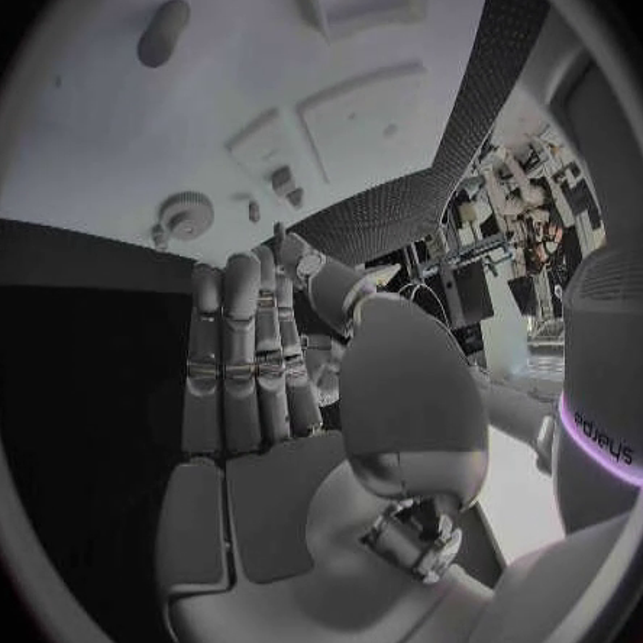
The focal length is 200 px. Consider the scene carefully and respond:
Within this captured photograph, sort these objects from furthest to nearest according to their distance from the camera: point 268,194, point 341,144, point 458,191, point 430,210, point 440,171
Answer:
point 458,191 > point 430,210 > point 440,171 > point 268,194 > point 341,144

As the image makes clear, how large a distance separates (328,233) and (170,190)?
292 millimetres

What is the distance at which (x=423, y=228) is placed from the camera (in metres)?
0.514

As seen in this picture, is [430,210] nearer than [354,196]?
No

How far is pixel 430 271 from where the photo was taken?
1180 millimetres

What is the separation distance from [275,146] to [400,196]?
0.836ft

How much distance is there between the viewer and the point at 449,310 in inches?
42.18

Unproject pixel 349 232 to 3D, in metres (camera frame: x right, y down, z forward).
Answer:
(0.061, -0.156, 0.406)

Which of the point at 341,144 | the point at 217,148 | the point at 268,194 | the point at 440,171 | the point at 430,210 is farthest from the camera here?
the point at 430,210

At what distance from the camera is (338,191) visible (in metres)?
0.254

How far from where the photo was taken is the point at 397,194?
0.308m

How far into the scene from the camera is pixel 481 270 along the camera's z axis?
1.065 meters

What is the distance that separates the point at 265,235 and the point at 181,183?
0.542 feet

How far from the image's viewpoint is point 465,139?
0.616 ft

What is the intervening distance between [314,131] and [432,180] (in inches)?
10.08

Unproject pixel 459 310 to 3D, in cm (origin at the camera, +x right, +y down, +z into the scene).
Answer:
(86.9, -5.5, 104.1)

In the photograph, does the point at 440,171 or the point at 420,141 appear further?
the point at 440,171

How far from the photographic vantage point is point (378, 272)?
1.461 m

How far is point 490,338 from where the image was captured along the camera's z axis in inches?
107.64

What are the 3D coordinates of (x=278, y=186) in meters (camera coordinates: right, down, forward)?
(-0.042, -0.107, 0.172)

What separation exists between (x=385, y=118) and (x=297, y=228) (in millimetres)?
205

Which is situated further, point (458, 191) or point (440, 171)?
point (458, 191)

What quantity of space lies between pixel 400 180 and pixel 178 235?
0.315 metres
